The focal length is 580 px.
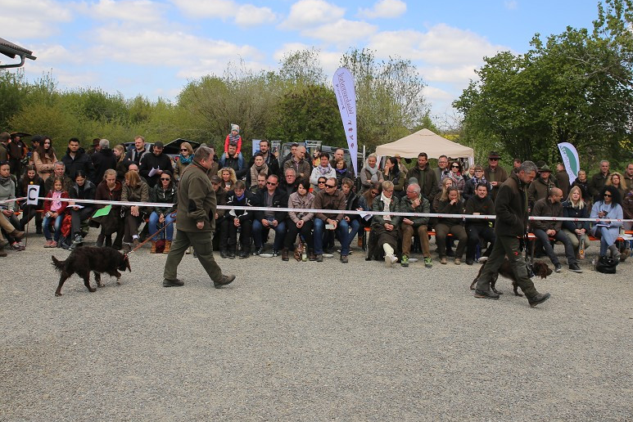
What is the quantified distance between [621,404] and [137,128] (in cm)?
3960

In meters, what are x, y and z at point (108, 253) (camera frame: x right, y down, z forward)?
(-2.71, 0.56, 7.57)

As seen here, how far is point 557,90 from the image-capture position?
899 inches

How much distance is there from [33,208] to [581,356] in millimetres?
9497

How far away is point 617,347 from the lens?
5789 millimetres

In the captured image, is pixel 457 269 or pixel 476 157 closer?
pixel 457 269

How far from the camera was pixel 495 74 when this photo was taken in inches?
995

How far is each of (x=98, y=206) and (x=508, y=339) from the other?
774 cm

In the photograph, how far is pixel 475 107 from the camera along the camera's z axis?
26.5m

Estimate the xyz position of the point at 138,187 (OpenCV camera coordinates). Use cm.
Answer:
(-328, -44, 1069)

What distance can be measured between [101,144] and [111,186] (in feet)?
6.42

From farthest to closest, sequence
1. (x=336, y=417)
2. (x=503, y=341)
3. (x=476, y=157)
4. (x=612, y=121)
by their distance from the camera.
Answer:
(x=476, y=157), (x=612, y=121), (x=503, y=341), (x=336, y=417)

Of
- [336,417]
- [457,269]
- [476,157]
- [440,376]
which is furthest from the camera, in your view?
[476,157]

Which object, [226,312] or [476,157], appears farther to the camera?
[476,157]

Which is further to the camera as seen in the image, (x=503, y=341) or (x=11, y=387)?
(x=503, y=341)

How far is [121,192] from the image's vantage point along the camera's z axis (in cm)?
1070

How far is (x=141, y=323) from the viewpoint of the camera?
6.06 meters

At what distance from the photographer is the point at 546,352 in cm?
554

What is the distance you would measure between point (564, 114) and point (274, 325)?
19890mm

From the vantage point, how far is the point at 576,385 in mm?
4752

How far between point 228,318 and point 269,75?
31.1m

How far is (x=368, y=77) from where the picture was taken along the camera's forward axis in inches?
1427

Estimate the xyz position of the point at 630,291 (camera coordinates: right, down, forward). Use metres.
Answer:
(4.50, 1.15, 8.41)
